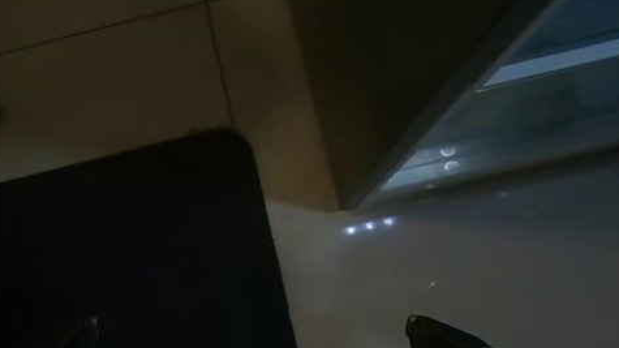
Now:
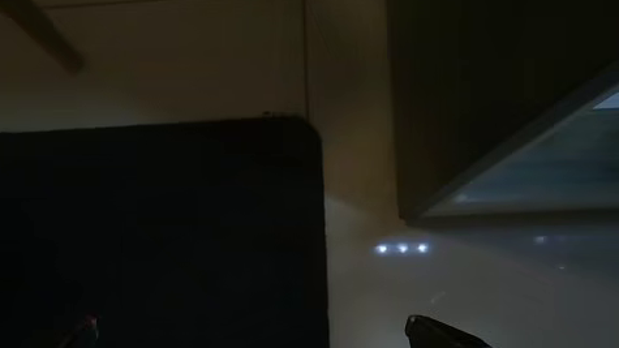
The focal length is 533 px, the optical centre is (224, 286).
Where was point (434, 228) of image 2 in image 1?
[375, 212]
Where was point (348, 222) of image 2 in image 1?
[292, 222]
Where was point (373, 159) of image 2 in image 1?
[305, 156]
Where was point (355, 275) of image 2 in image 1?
[308, 273]
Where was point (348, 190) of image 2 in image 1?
[286, 191]
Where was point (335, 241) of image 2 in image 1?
[283, 243]
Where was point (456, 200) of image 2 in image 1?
[386, 185]
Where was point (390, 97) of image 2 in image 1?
[310, 91]
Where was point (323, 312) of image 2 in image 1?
[285, 314]
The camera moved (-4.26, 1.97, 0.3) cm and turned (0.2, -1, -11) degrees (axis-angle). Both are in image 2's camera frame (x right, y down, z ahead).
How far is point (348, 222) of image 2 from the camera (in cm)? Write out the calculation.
Same point in image 1: (292, 222)
Lens distortion: small
Without the rotation = (292, 222) rotated by (-0.2, 1, 11) degrees = (312, 239)
Parallax in x = 312 − 348 = -36 px
Pixels from centre = 312 − 224 = 88 px
Depth = (focal length × move right − pixels from centre × move ahead) ÷ parallax = (533 × (-4.26) − 88 × 0.3) ÷ (-36) = (-2270.58 − 26.4) ÷ (-36) = -2296.98 ÷ (-36) = 63.8 cm
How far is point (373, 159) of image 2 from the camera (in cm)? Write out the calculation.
Same point in image 1: (305, 156)
Lens distortion: small
Without the rotation = (305, 156) rotated by (-0.2, 1, 11) degrees = (338, 176)
Parallax in x = 338 − 373 = -35 px
Pixels from centre = 338 − 224 = 114 px
Depth = (focal length × move right − pixels from centre × move ahead) ÷ parallax = (533 × (-4.26) − 114 × 0.3) ÷ (-35) = (-2270.58 − 34.2) ÷ (-35) = -2304.78 ÷ (-35) = 65.9 cm
